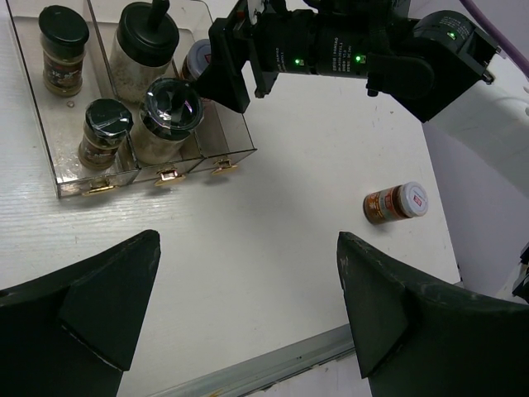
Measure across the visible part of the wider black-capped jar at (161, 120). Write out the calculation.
True span ~ 5.7 cm
Opposite edges: (139, 111), (192, 133)
Span in the image = sqrt((192 - 139)**2 + (133 - 111)**2) = 57 px
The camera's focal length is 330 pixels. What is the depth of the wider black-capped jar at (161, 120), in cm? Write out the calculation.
Distance = focal length * true span / span in the image = 330 * 5.7 / 57 = 33.0 cm
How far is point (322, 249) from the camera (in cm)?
54.5
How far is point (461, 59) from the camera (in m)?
0.239
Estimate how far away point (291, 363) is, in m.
0.469
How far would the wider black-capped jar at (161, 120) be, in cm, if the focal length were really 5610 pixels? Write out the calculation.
Distance = focal length * true span / span in the image = 5610 * 5.7 / 57 = 561.0 cm
